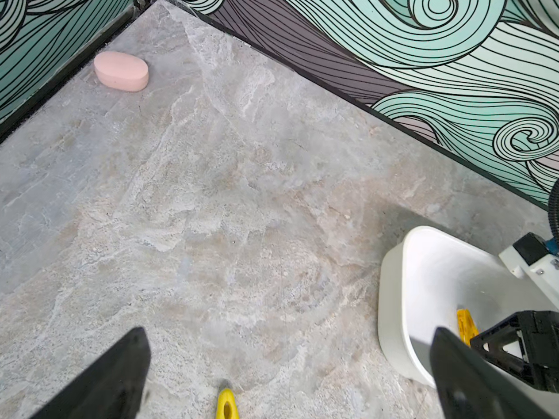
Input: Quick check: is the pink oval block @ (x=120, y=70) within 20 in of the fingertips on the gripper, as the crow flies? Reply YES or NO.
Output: YES
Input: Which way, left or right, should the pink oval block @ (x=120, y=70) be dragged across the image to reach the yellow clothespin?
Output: right
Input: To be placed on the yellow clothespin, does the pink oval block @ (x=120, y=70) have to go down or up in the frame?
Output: down
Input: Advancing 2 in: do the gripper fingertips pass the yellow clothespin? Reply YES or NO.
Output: NO
